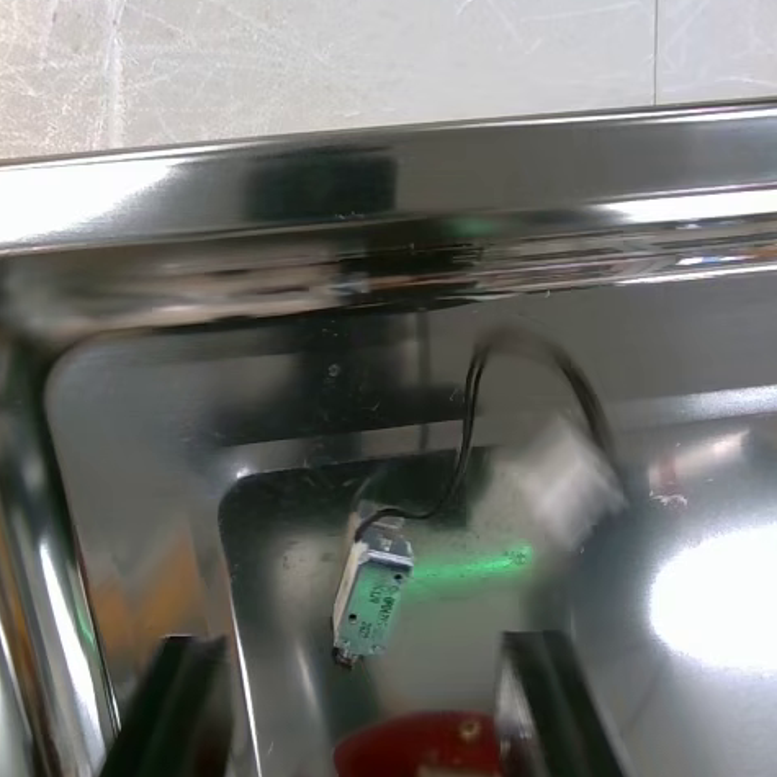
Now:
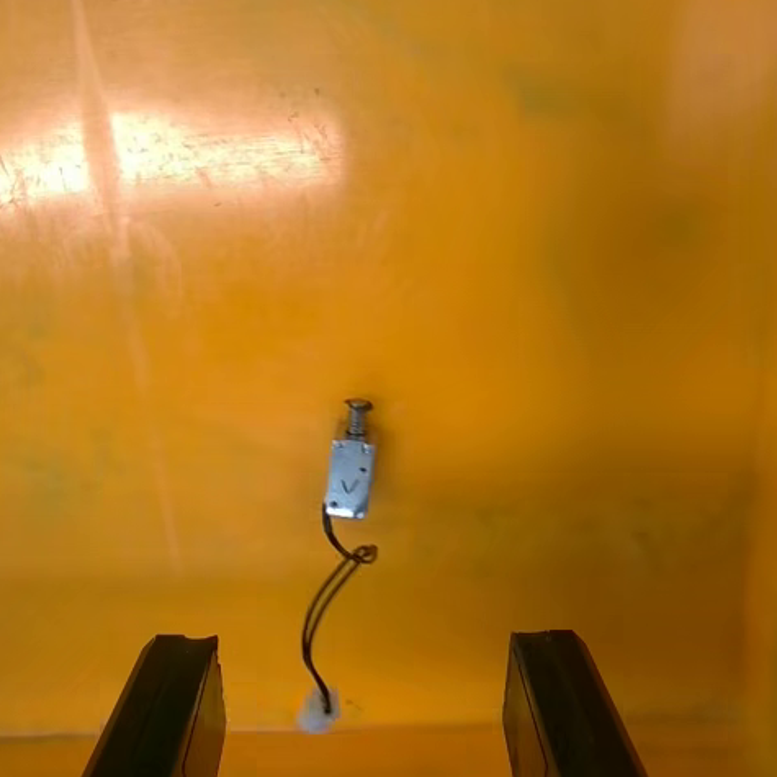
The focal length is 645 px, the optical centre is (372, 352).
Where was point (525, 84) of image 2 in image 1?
out of view
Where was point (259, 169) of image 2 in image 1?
out of view
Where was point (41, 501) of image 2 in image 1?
out of view
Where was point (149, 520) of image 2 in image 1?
out of view
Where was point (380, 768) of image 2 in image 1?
out of view
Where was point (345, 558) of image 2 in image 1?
out of view
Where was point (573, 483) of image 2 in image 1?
out of view
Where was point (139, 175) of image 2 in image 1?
out of view
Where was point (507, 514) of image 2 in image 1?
out of view
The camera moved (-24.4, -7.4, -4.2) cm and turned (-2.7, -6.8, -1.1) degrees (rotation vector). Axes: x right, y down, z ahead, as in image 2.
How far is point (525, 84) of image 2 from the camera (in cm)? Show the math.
Match in image 1: out of view, so can't triangulate
Estimated depth ≈ 13.6 cm
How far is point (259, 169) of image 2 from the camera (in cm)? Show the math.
Match in image 1: out of view, so can't triangulate
Estimated depth ≈ 14.3 cm
